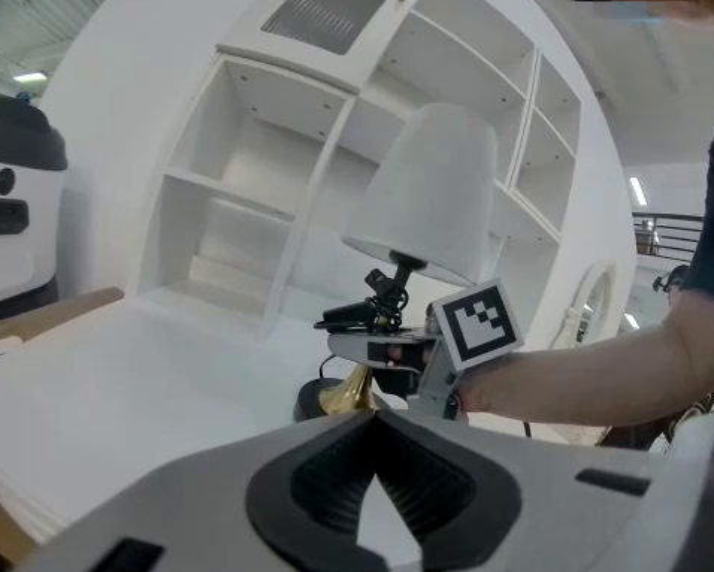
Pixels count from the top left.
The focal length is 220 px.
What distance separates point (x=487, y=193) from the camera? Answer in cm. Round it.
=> 20cm.
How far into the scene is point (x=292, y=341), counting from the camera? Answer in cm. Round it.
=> 46cm.
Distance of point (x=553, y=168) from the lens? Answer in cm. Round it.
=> 59cm.
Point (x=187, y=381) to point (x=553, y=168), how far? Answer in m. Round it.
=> 1.11m.
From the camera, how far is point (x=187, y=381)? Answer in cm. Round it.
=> 23cm.
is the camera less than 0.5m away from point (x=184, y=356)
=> Yes.
